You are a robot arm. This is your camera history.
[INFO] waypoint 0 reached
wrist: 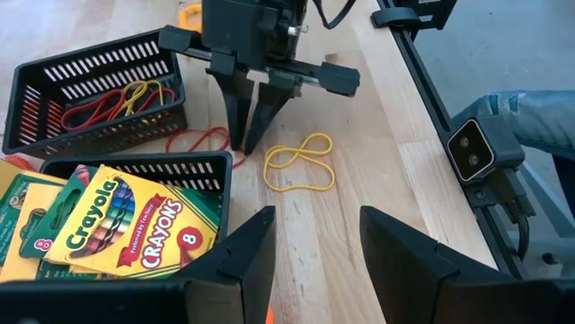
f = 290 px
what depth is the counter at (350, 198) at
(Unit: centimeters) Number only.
26
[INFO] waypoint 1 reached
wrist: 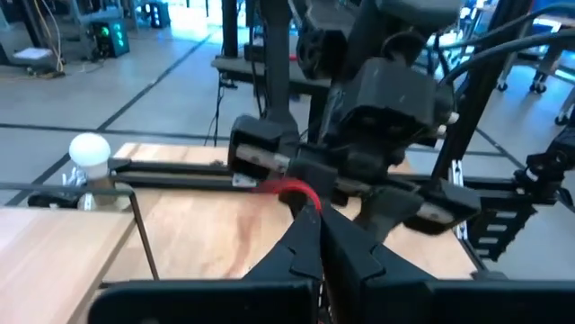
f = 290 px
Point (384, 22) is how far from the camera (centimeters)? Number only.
20
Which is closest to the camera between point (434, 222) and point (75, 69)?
point (434, 222)
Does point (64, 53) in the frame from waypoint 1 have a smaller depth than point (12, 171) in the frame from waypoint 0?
No
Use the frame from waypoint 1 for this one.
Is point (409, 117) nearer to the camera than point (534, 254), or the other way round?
point (409, 117)
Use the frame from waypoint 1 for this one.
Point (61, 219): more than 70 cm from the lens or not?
No
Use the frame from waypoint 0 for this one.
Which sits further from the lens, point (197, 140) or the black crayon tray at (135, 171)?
point (197, 140)
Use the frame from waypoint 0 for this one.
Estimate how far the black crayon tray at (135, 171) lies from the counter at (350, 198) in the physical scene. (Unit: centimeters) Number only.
19
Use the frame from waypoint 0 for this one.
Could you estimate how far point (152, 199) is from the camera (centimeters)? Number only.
21
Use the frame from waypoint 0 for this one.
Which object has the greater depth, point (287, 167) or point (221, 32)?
point (287, 167)
